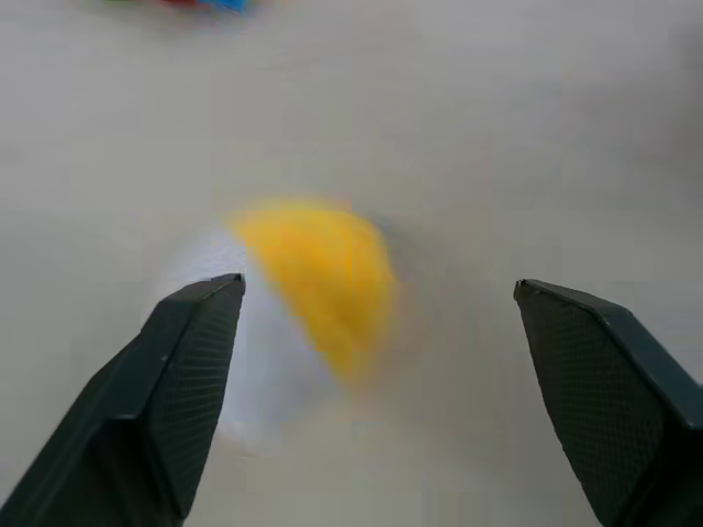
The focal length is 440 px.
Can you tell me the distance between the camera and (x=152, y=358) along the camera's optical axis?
6.3 centimetres

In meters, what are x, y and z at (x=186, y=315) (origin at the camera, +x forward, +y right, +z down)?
(0.071, -0.027, 0.008)

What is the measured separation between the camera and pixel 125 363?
2.44 inches

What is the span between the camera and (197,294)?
0.270ft

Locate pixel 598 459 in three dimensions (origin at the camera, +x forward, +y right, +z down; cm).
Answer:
(7.0, 4.1, 3.2)

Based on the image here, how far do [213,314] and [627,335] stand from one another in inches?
2.81

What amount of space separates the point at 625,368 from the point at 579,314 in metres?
0.014

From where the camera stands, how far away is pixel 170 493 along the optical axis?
64 millimetres

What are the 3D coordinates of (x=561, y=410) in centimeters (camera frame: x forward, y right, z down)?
(8.1, 4.0, 2.8)

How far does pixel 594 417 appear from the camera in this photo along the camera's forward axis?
0.070 metres

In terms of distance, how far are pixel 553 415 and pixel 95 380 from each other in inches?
3.22

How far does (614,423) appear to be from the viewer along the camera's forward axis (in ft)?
0.216

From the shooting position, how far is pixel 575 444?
7.7 centimetres

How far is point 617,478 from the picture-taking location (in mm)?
65

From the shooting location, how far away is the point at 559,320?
83 mm
